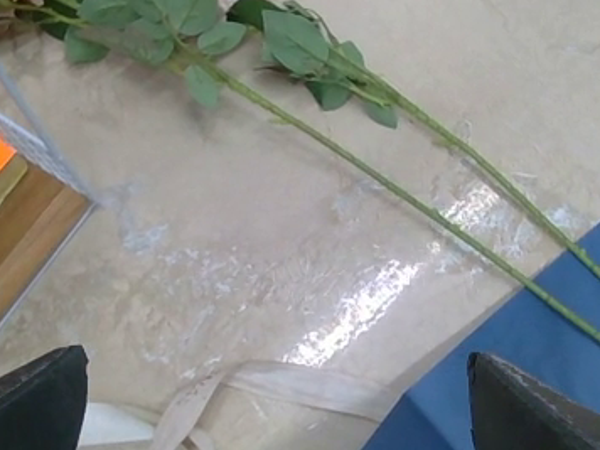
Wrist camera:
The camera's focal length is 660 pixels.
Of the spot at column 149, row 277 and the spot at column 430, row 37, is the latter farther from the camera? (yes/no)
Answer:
Yes.
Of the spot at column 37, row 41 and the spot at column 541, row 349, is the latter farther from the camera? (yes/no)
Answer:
No.
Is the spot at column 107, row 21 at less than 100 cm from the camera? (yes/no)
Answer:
Yes.
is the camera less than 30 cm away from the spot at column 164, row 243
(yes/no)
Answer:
No.
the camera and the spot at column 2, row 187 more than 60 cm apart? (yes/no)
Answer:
No.
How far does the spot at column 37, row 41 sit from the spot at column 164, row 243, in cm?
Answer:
Best guess: 19 cm.
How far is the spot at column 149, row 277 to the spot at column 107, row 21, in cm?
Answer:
I get 17 cm.
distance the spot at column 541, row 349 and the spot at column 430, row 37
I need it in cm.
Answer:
24 cm or so.
